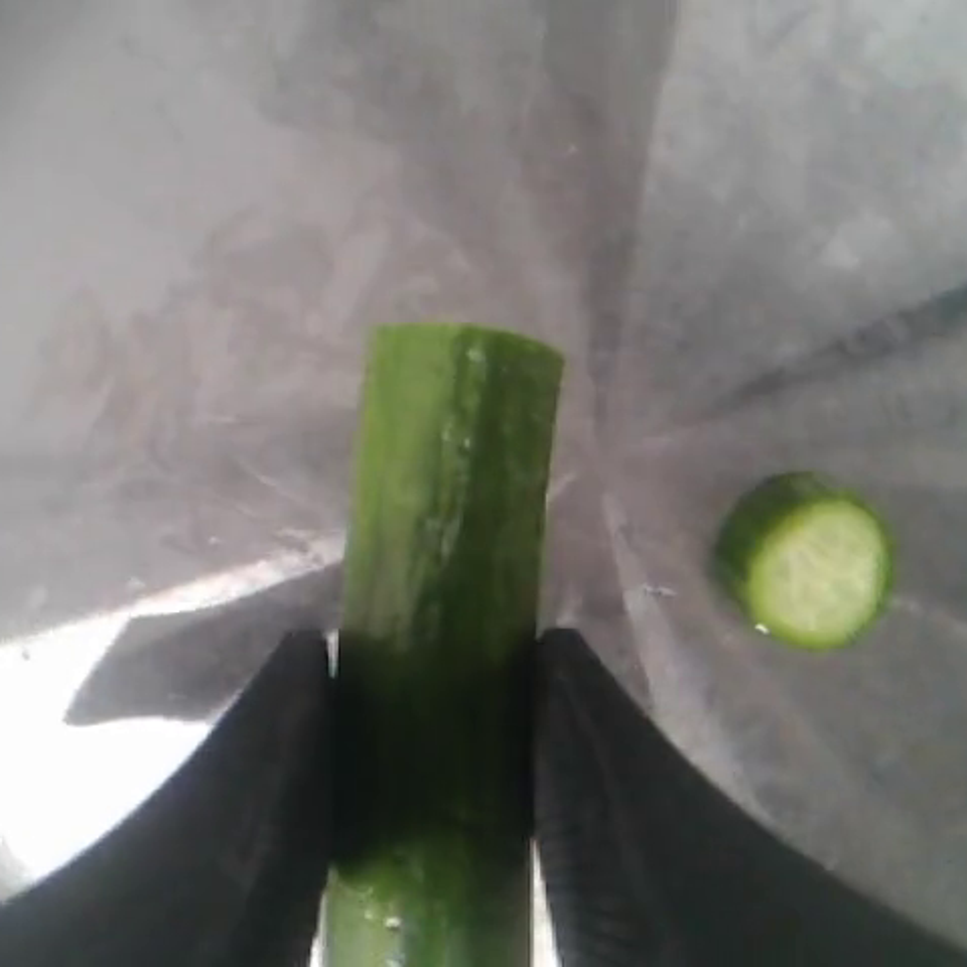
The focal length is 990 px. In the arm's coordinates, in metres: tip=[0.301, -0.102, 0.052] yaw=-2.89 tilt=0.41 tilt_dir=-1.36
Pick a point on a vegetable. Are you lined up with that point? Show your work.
Vegetable: at (446, 567)
Going straight down, the gripper lands at: (431, 703)
Gap right in the picture: about 0.001 m
Gap up in the picture: about 0.017 m
Picture right, in the arm's axes = (cos(yaw), sin(yaw)) = (cos(-2.89), sin(-2.89)) = (-0.969, -0.249)
Picture up, in the arm's axes = (-sin(yaw), cos(yaw)) = (0.249, -0.969)
Move = gap right * picture right + gap up * picture up = 0.001 * (-0.969, -0.249) + 0.017 * (0.249, -0.969) = (0.003, -0.017) m
New position = tip + move = (0.301, -0.102) + (0.003, -0.017) = (0.304, -0.119) m
Length of the move = sqrt(0.003^2 + (-0.017)^2) = 0.017 m
Lined up (within 0.02 m)? 0.017 < 0.02, so yes
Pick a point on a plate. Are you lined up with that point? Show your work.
Plate: at (81, 303)
Going straight down, the gripper lands at: (431, 703)
Gap right in the picture: about -0.053 m
Gap up in the picture: about 0.055 m
Picture right, in the arm's axes = (cos(yaw), sin(yaw)) = (cos(-2.89), sin(-2.89)) = (-0.969, -0.249)
Picture up, in the arm's axes = (-sin(yaw), cos(yaw)) = (0.249, -0.969)
Move = gap right * picture right + gap up * picture up = -0.053 * (-0.969, -0.249) + 0.055 * (0.249, -0.969) = (0.065, -0.040) m
New position = tip + move = (0.301, -0.102) + (0.065, -0.040) = (0.366, -0.142) m
Length of the move = sqrt(0.065^2 + (-0.040)^2) = 0.076 m
Lined up (within 0.02 m)? 0.076 >= 0.02, so no
